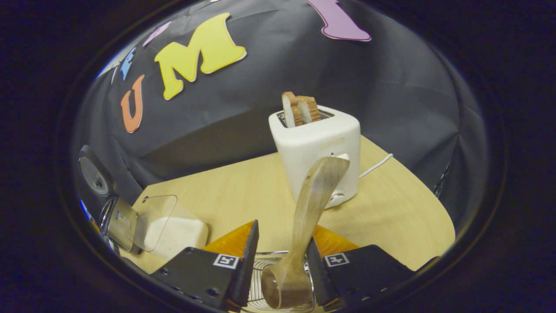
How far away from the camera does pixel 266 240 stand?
21.4cm

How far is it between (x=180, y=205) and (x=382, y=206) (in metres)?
0.35

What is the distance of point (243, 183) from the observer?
1.232 ft

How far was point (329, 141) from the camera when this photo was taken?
0.525 feet

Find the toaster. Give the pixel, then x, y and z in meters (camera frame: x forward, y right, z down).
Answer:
[315, 148], at (0.163, 0.047, -0.029)

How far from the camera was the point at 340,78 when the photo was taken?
0.906 ft

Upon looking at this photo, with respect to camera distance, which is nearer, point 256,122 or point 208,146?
point 256,122

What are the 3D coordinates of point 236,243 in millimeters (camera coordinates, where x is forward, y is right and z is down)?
(96, -30, 67)

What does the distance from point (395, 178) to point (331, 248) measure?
262 mm

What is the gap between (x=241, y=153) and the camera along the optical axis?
18.83 inches

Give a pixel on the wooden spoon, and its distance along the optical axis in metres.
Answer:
(304, 226), 0.097 metres

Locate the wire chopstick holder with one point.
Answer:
(261, 300)

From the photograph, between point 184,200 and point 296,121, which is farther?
point 184,200

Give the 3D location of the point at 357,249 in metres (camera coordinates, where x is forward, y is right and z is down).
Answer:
(0.070, 0.055, 0.061)

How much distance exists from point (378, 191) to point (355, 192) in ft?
0.19

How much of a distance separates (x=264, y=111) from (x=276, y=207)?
28.3 centimetres

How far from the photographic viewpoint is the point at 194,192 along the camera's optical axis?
40.7cm

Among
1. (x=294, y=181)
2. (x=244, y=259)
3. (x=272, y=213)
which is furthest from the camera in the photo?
(x=272, y=213)

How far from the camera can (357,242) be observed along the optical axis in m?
0.16

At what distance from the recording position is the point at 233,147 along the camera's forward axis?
460 millimetres
